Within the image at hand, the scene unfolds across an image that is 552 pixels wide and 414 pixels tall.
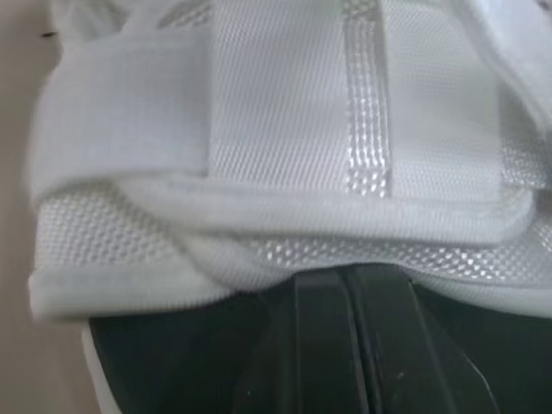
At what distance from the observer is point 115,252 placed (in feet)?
0.293

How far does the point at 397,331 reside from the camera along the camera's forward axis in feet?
0.206

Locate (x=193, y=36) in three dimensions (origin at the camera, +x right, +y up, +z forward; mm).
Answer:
(-15, 31, 98)

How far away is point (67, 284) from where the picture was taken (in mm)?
91

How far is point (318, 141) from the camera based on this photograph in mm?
87

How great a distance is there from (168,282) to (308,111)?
3.7cm

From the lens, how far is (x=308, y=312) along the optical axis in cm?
6.8

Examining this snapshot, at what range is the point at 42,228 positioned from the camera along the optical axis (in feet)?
0.317

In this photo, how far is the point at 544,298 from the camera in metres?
0.095

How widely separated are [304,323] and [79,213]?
0.157 ft

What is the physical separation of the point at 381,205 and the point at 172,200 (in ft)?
0.111

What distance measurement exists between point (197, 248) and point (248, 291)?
0.036ft

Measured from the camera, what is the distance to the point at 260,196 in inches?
3.31

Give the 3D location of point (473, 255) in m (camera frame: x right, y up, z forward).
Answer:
(0.034, -0.008, 0.089)

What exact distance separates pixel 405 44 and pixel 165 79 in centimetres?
4.3

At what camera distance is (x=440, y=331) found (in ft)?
0.215

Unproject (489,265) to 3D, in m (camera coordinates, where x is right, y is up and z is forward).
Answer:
(0.037, -0.010, 0.090)

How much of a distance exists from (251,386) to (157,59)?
62mm
